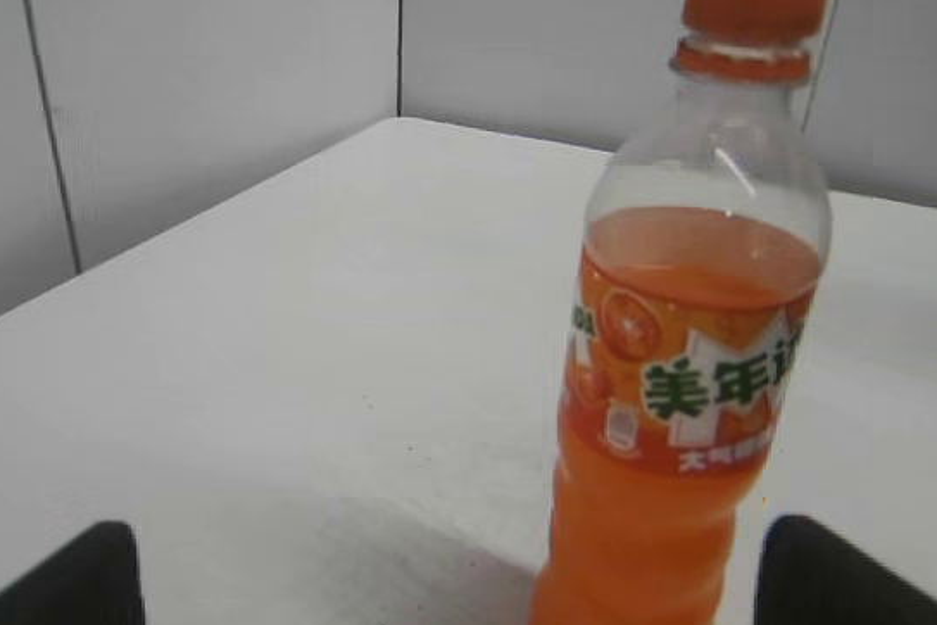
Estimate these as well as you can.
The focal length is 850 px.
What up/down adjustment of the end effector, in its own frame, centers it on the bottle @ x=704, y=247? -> up 2.1cm
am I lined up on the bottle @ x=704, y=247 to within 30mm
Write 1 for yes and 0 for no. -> 0
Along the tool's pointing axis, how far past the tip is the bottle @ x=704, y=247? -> roughly 9.9cm
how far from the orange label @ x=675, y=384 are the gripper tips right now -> roughly 11.4cm
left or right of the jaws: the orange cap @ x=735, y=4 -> right
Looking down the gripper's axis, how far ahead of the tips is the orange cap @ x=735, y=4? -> roughly 11.4cm
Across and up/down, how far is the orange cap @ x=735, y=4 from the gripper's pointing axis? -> right 6.7cm; up 7.5cm
